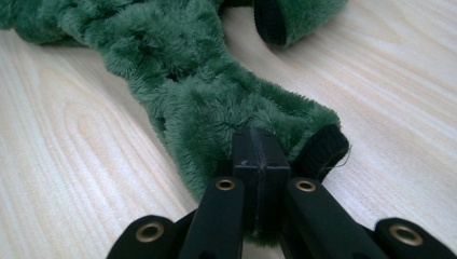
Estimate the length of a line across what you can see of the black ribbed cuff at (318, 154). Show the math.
Real span ≈ 1.3 cm
Endpoints: (306, 143), (332, 167)
Span in the image = √((332 - 306)² + (167 - 143)²) = 35 px
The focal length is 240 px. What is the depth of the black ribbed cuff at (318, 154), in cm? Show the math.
Depth = focal length × real span / span in the image = 240 × 1.3 / 35 = 8.9 cm
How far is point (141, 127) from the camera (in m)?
0.128
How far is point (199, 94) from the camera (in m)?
0.098
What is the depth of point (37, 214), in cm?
11.3
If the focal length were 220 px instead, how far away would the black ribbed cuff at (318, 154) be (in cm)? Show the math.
Depth = focal length × real span / span in the image = 220 × 1.3 / 35 = 8.2 cm
